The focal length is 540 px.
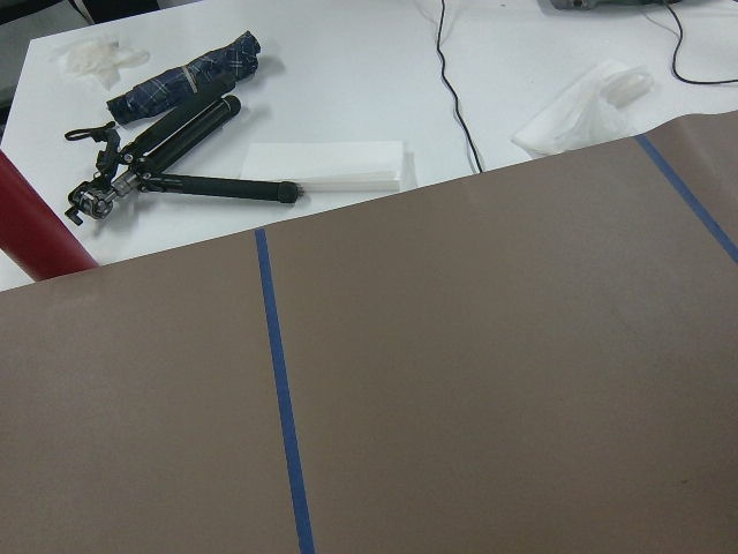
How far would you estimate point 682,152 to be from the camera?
530mm

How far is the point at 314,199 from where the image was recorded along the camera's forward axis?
0.686 meters

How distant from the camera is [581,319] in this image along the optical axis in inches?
17.40

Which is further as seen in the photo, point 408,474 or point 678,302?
point 678,302

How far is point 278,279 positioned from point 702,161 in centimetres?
42.6

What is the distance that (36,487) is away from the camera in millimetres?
408

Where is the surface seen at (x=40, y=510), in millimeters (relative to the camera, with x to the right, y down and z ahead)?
(-245, 172, 397)

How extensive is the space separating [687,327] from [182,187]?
576mm

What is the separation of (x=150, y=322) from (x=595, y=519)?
38.9cm

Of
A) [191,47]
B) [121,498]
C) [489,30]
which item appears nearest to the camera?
[121,498]

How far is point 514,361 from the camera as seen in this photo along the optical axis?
0.427 metres

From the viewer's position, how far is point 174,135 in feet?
2.383

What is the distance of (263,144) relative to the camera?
0.739 meters

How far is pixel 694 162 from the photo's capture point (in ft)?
1.712

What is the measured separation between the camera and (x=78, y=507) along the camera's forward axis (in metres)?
0.396

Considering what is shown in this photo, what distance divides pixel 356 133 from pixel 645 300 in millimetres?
455

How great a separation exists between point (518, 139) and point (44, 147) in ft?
2.283

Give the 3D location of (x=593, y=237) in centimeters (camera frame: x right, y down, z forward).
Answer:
(20.3, -3.9, 48.7)

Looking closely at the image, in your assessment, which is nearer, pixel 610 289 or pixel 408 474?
pixel 408 474

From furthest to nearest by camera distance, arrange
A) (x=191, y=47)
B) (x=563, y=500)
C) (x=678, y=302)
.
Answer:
(x=191, y=47)
(x=678, y=302)
(x=563, y=500)

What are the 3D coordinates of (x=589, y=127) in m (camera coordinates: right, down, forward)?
(0.282, -0.195, 0.686)

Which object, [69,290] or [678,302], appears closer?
[678,302]

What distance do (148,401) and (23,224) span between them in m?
0.249
